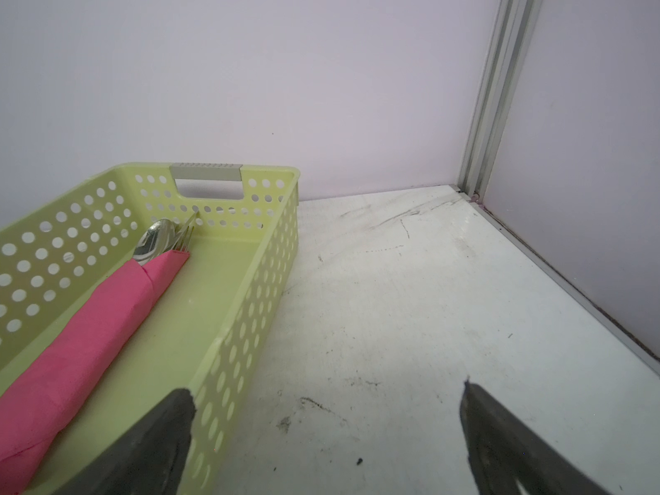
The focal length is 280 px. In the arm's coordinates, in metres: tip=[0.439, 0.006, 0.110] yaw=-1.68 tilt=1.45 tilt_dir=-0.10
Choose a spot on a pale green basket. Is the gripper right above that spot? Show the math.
Pale green basket: pixel (247, 327)
Where the gripper would land: below the image
Offset right in the image ~ -0.045 m
Offset up in the image ~ 0.061 m
Image right, in the arm's axes = (cos(yaw), sin(yaw)) = (cos(-1.68), sin(-1.68)) = (-0.109, -0.994)
Image up, in the arm's axes = (-sin(yaw), cos(yaw)) = (0.994, -0.109)
Move = offset right * image right + offset up * image up = -0.045 * (-0.109, -0.994) + 0.061 * (0.994, -0.109) = (0.066, 0.038) m
Goal = tip + move = (0.439, 0.006) + (0.066, 0.038) = (0.505, 0.044) m
Length of the move = sqrt(0.066**2 + 0.038**2) = 0.076 m
Lined up (within 0.02 m)? 0.076 >= 0.02, so no
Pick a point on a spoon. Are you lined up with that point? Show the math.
Spoon: pixel (155, 245)
Where the gripper would land: below the image
Offset right in the image ~ -0.170 m
Offset up in the image ~ 0.184 m
Image right, in the arm's axes = (cos(yaw), sin(yaw)) = (cos(-1.68), sin(-1.68)) = (-0.109, -0.994)
Image up, in the arm's axes = (-sin(yaw), cos(yaw)) = (0.994, -0.109)
Move = offset right * image right + offset up * image up = -0.170 * (-0.109, -0.994) + 0.184 * (0.994, -0.109) = (0.201, 0.149) m
Goal = tip + move = (0.439, 0.006) + (0.201, 0.149) = (0.640, 0.155) m
Length of the move = sqrt(0.201**2 + 0.149**2) = 0.250 m
Lined up (within 0.02 m)? 0.250 >= 0.02, so no
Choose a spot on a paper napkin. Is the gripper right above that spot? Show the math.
Paper napkin: pixel (71, 357)
Where the gripper would land: below the image
Offset right in the image ~ -0.174 m
Offset up in the image ~ 0.067 m
Image right, in the arm's axes = (cos(yaw), sin(yaw)) = (cos(-1.68), sin(-1.68)) = (-0.109, -0.994)
Image up, in the arm's axes = (-sin(yaw), cos(yaw)) = (0.994, -0.109)
Move = offset right * image right + offset up * image up = -0.174 * (-0.109, -0.994) + 0.067 * (0.994, -0.109) = (0.086, 0.166) m
Goal = tip + move = (0.439, 0.006) + (0.086, 0.166) = (0.525, 0.172) m
Length of the move = sqrt(0.086**2 + 0.166**2) = 0.187 m
Lined up (within 0.02 m)? 0.187 >= 0.02, so no
